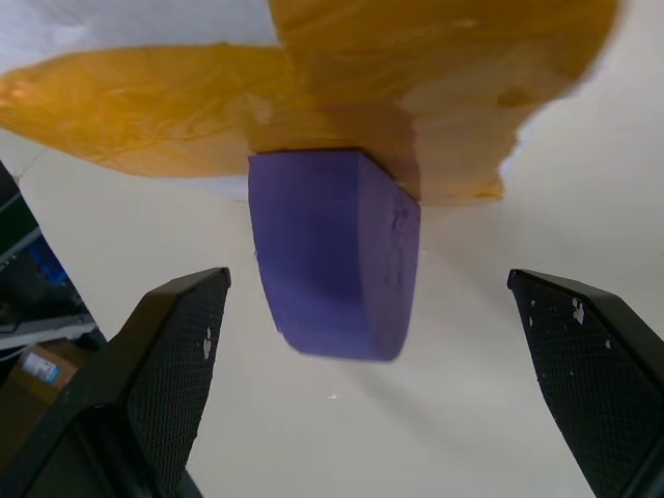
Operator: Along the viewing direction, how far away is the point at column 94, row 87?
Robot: Maybe 2.8 in.
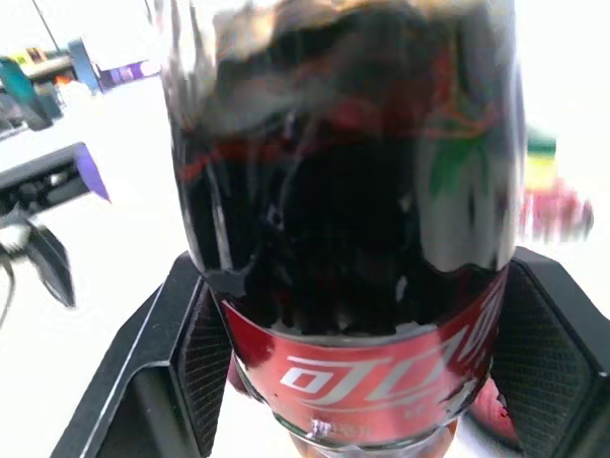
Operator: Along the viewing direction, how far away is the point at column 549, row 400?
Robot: Maybe 2.4 in.
